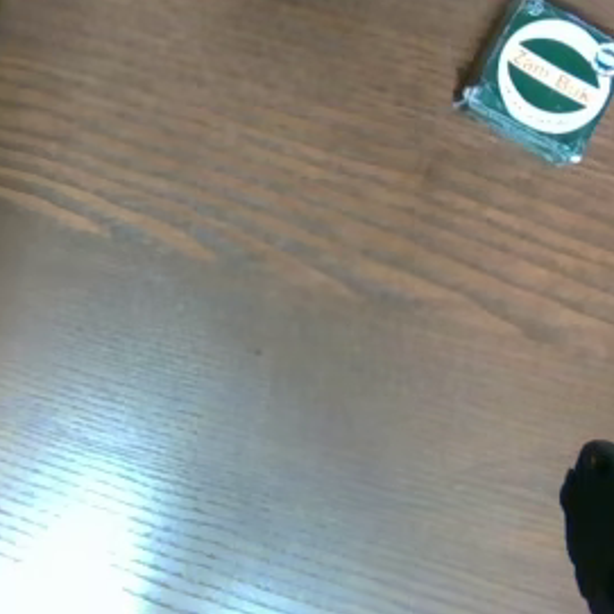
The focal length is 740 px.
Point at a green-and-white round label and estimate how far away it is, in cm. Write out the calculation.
Pixel: (556, 64)
Edge pixels: (502, 50), (605, 102)
Size in the image = √((605 − 502)² + (102 − 50)²) = 115 px
Actual size ≈ 5.6 cm
Distance from the camera = focal length × actual size / size in the image = 740 × 5.6 / 115 = 36.0 cm
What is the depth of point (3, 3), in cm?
39.0
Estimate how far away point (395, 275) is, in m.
0.380
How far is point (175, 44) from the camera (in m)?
0.387
